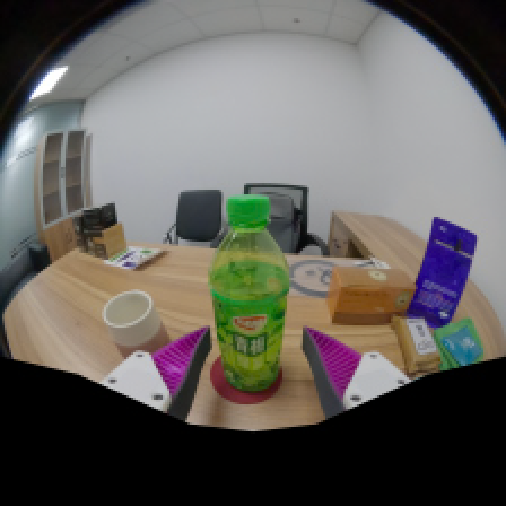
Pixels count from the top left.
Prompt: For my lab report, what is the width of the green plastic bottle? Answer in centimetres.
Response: 5.3

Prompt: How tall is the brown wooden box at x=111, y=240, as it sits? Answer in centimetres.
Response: 9.2

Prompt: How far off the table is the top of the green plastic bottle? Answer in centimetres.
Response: 20.3

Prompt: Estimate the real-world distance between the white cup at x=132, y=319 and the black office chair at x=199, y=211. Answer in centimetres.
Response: 123.2

